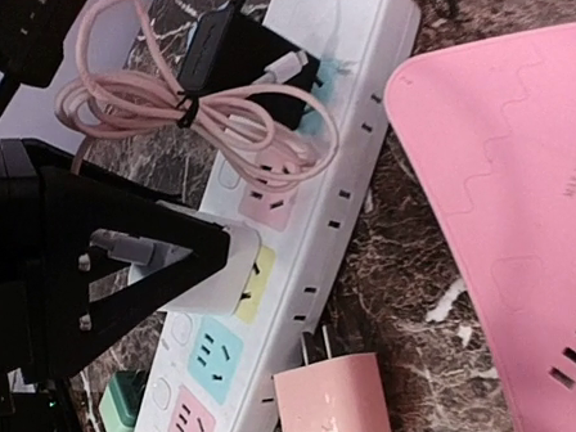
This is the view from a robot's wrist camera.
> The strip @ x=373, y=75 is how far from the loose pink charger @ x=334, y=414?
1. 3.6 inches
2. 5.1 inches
2
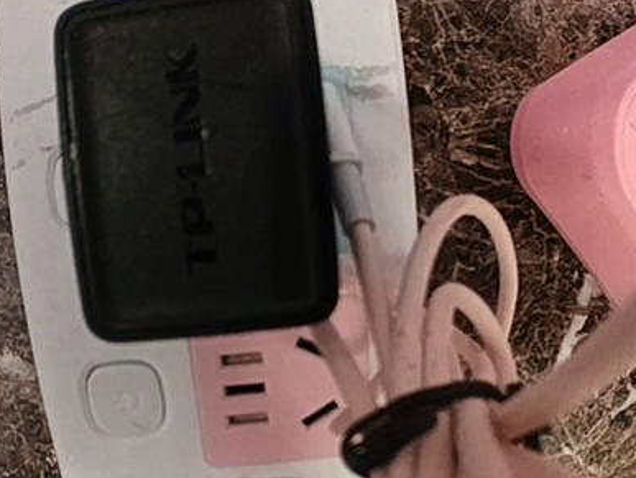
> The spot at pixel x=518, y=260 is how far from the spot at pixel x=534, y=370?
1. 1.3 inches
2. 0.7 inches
1
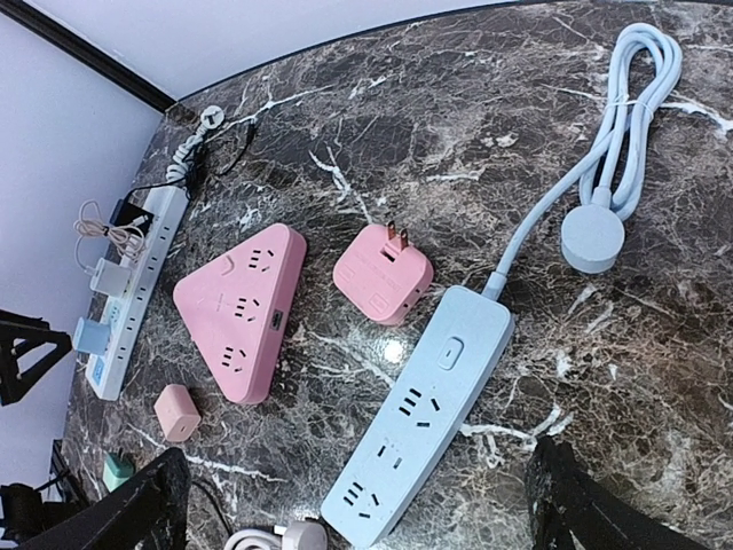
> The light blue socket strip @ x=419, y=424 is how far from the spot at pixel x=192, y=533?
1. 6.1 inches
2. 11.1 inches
2
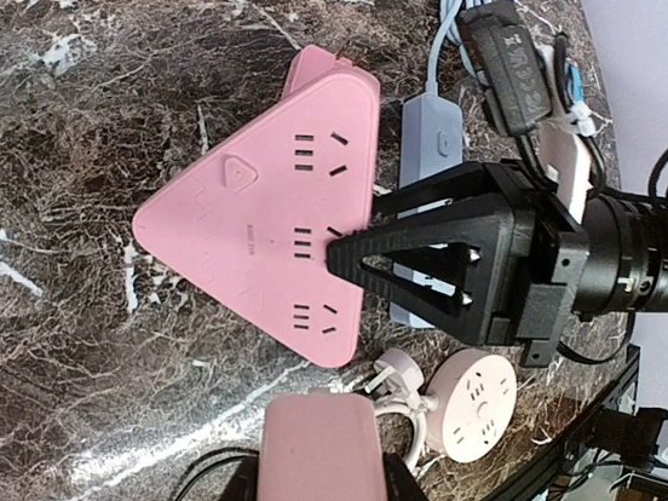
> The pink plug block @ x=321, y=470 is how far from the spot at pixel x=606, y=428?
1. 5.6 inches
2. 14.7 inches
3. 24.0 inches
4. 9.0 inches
3
